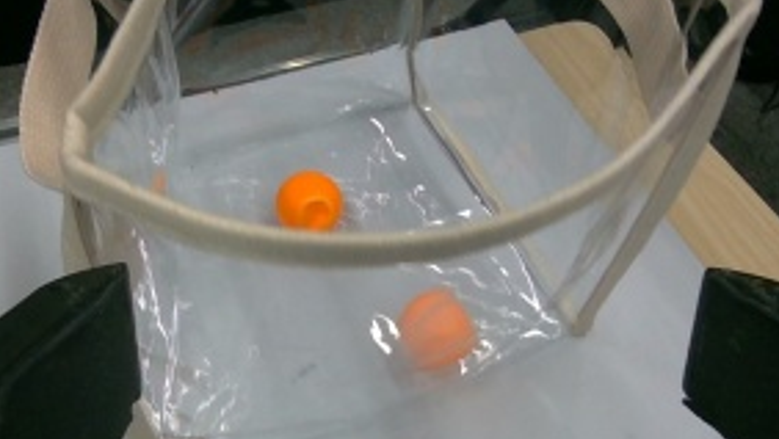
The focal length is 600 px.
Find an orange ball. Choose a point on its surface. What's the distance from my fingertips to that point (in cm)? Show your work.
Where the fingertips would meet: at (408, 288), depth ≈ 11.2 cm
Orange ball: at (310, 202), depth ≈ 34.7 cm
Ahead = object depth − fingertip depth = 34.7 − 11.2 = 23.5 cm
Right of the fingertips ≈ -3.8 cm
Down from the fingertips ≈ -3.5 cm
Straight-line distance = √(ahead² + right² + down²) = √(23.5² + (-3.8)² + (-3.5)²) = 24.1 cm
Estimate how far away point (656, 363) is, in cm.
34.1
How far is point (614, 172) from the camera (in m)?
0.140
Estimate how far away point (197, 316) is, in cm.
34.3
